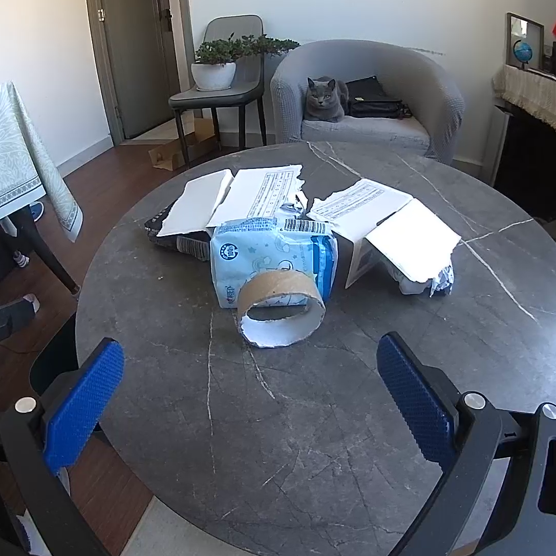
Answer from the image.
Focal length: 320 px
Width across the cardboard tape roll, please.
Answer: ~1.9 in
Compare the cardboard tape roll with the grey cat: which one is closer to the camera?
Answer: the cardboard tape roll
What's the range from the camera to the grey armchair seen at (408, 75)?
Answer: ~43.0 in
